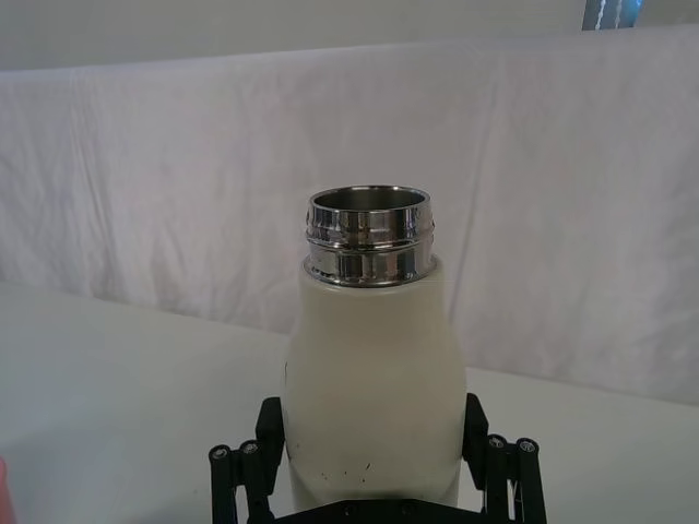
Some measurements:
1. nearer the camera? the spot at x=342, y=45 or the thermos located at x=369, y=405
the thermos located at x=369, y=405
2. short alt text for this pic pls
Robot gripper around a cream metal-necked bottle
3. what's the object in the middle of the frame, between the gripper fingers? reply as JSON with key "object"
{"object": "cream-colored bottle with a shiny metal neck"}
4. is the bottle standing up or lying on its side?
It's standing upright.
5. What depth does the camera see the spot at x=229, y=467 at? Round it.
15 centimetres
